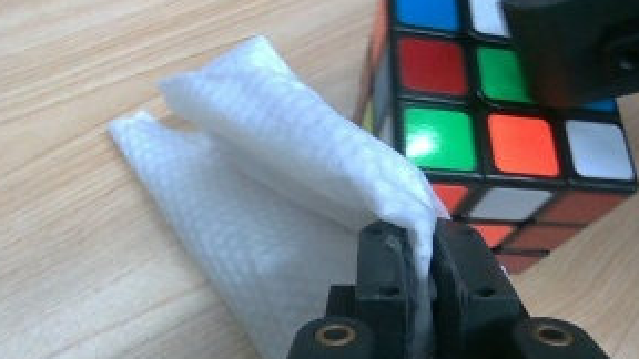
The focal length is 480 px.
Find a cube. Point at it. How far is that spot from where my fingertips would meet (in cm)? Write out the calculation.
Where the fingertips would meet: at (414, 271), depth ≈ 11.2 cm
Cube: at (500, 134), depth ≈ 10.2 cm
Forward = object depth - fingertip depth = 10.2 - 11.2 = -1.0 cm
Right of the fingertips ≈ 1.7 cm
Down from the fingertips ≈ -3.0 cm
Straight-line distance = sqrt(forward^2 + right^2 + down^2) = sqrt((-1.0)^2 + 1.7^2 + (-3.0)^2) = 3.6 cm
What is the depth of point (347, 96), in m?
0.166
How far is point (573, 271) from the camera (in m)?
0.158
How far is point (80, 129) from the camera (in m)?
0.143
